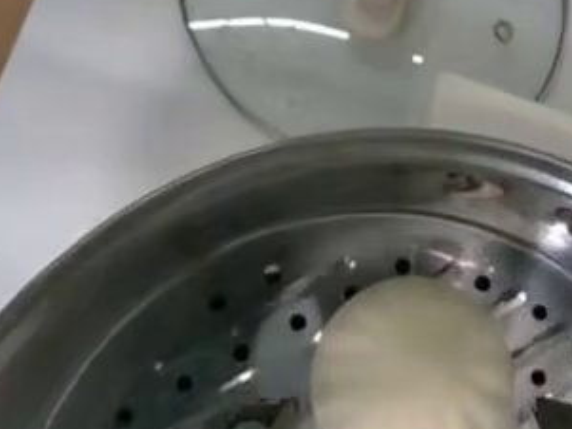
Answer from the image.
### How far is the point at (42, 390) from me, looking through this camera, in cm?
Roughly 22.2 centimetres

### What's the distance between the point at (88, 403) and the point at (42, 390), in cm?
Roughly 2.6 centimetres

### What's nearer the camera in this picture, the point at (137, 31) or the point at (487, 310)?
The point at (487, 310)

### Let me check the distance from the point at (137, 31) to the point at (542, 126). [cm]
Roughly 32.5 centimetres

